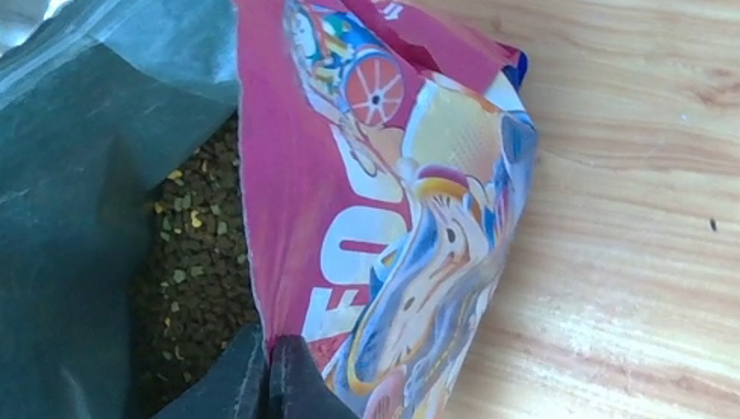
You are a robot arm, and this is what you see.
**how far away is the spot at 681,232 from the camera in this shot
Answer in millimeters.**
About 395 mm.

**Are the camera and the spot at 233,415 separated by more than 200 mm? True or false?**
False.

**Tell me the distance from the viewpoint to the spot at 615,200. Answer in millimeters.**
About 403 mm.

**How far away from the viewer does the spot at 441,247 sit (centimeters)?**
About 21.3 cm.

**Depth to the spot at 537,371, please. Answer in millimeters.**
About 417 mm.

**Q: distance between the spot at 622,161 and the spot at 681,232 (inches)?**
About 2.1 in.

